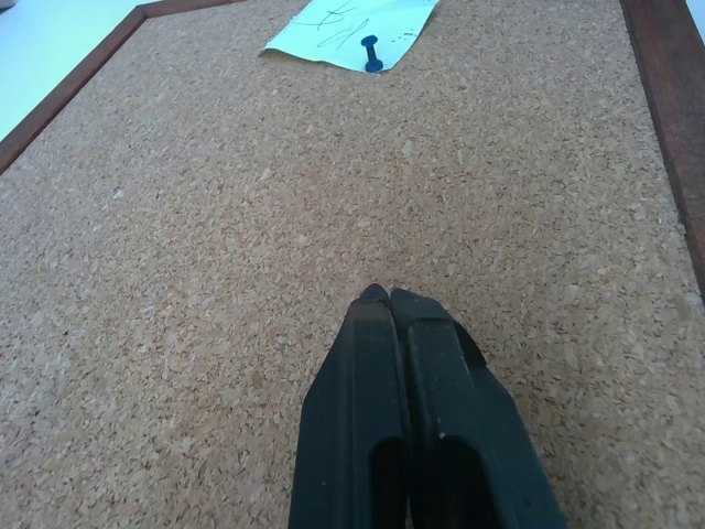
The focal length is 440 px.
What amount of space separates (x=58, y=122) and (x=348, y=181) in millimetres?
173

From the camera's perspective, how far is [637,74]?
137 mm

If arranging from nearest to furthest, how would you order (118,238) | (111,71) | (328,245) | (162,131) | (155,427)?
(155,427) → (328,245) → (118,238) → (162,131) → (111,71)

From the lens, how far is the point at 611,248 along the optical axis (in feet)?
0.34

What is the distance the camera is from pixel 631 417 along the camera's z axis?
0.08m

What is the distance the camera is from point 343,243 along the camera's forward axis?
124 mm

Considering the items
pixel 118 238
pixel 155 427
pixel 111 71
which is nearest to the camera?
pixel 155 427

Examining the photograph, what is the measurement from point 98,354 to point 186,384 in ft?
0.11

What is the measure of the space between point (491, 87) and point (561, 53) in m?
0.03

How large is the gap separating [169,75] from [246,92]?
59 mm

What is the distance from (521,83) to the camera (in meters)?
0.15

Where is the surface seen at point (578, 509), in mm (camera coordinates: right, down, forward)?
(40, 43, 76)

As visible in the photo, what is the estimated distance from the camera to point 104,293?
135mm

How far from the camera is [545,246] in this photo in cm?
10.8

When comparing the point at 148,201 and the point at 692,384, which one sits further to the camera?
the point at 148,201

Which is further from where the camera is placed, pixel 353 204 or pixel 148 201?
pixel 148 201

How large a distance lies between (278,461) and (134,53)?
0.25 meters

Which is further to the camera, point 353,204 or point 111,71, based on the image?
point 111,71

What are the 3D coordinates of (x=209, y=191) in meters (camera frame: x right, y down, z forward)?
(-0.051, -0.027, 0.152)

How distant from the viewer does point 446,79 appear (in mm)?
159

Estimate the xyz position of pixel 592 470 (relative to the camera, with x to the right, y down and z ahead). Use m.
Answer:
(0.044, 0.037, 0.079)

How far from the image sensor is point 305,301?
0.12m

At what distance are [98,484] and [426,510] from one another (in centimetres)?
7.9
